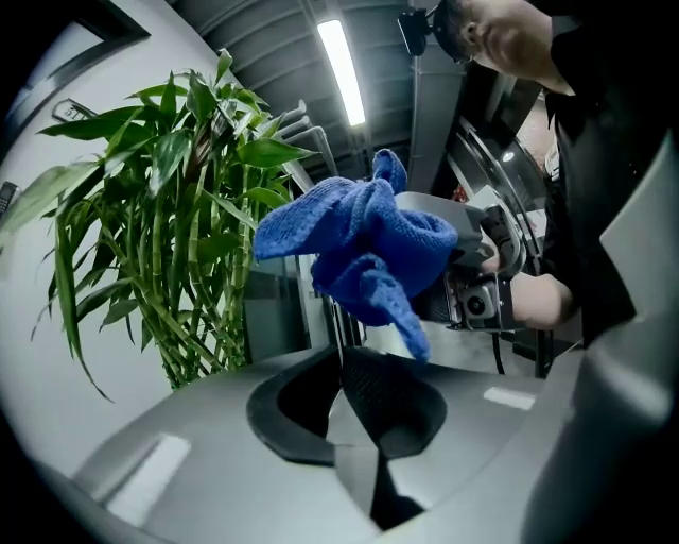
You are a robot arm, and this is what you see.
Q: How far back from the lens is the cloth at <361, 250>?
A. 8 centimetres
B. 5 centimetres
C. 17 centimetres
D. 12 centimetres
A: A
Q: How far back from the lens is pixel <275, 225>?
A. 3 centimetres
B. 4 centimetres
C. 9 centimetres
D. 6 centimetres
A: D
Q: How far back from the lens is pixel <402, 140>?
A. 132 centimetres
B. 304 centimetres
C. 201 centimetres
D. 460 centimetres
A: C
